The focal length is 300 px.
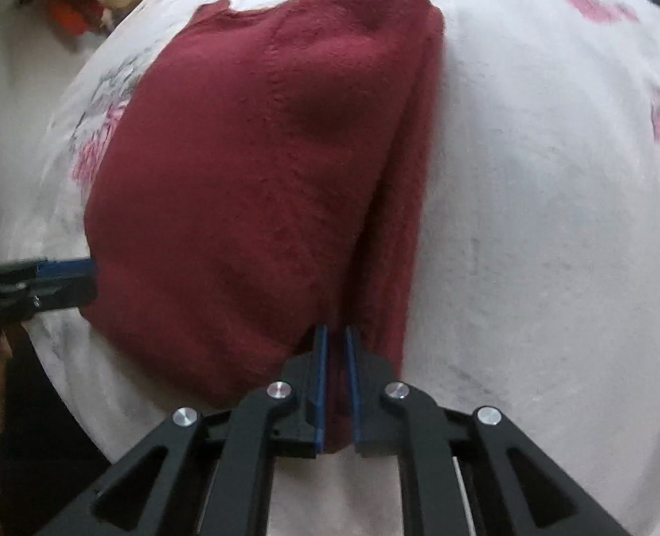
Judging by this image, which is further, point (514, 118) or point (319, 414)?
point (514, 118)

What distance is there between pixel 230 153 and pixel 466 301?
129 mm

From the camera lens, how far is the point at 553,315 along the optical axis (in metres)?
0.112

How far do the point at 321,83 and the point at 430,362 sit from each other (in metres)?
0.131

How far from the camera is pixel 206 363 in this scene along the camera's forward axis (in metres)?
0.127

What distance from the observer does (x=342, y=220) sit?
11.7 centimetres

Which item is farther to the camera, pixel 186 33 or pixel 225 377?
pixel 186 33

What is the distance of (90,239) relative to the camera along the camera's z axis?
0.520ft

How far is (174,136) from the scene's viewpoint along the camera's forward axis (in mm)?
138

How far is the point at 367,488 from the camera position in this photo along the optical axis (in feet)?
0.400

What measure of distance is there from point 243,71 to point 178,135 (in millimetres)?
50

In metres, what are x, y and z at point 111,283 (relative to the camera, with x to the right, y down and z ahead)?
(-0.135, 0.010, 0.149)

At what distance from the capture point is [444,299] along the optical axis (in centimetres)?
12.5

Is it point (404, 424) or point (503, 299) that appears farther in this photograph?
point (503, 299)

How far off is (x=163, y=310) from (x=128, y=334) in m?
0.038

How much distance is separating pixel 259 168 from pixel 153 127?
0.303ft

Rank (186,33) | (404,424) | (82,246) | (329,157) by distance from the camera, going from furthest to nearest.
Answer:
(82,246)
(186,33)
(329,157)
(404,424)

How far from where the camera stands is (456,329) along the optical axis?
0.411 ft

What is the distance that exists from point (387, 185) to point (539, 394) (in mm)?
122

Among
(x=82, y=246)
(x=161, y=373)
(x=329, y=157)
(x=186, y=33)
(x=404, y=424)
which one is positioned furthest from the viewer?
(x=82, y=246)

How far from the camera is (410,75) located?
115 millimetres

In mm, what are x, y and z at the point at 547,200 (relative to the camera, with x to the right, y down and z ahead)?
(113, -35, 123)

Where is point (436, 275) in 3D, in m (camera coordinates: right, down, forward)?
(0.047, 0.003, 0.128)
